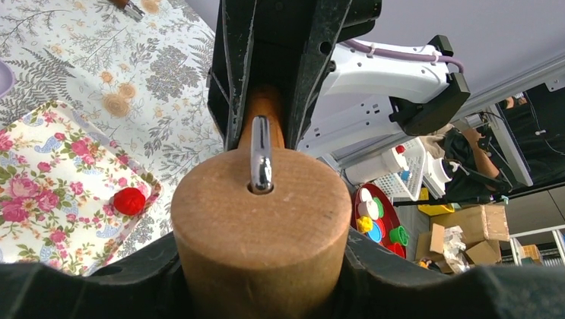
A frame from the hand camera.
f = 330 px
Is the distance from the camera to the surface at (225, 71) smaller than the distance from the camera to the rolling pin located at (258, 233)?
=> no
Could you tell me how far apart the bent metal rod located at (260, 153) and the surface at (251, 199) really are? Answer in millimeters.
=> around 13 millimeters
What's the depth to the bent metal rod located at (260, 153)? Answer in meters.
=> around 0.077 meters
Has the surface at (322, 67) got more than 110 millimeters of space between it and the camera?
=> yes
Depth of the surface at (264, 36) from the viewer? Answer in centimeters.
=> around 20.1 centimeters
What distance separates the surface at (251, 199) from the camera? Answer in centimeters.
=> around 6.8 centimeters
